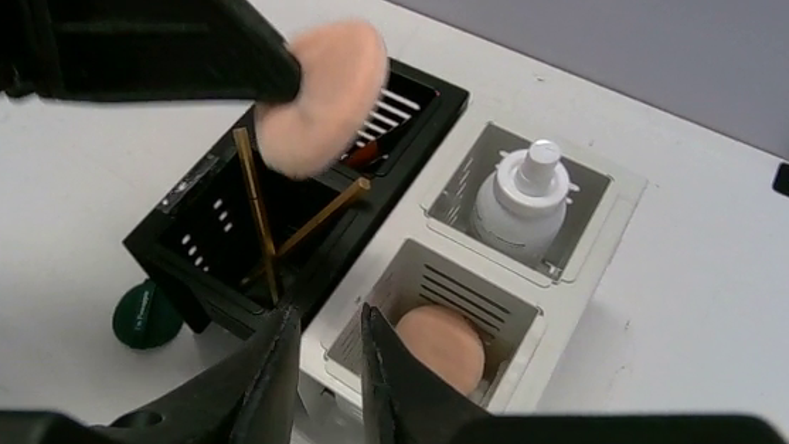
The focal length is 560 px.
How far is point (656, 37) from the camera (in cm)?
44.3
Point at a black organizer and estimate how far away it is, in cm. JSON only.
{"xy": [193, 243], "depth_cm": 31.9}
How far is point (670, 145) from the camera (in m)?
0.47
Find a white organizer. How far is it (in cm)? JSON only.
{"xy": [424, 257], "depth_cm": 28.9}
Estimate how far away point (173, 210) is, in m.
0.30
